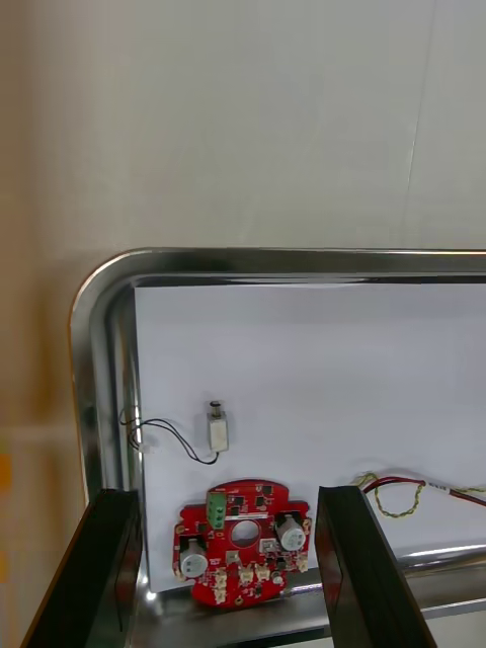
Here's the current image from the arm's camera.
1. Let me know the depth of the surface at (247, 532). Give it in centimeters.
Estimated at 26.0 centimeters.
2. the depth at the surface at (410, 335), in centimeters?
Roughly 24.7 centimeters.
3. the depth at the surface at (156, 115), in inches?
Its depth is about 7.6 inches.
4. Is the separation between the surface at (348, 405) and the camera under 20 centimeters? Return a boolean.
False
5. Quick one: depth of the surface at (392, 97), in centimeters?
21.1 centimeters.
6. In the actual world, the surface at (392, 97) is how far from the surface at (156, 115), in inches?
My estimate is 4.9 inches.
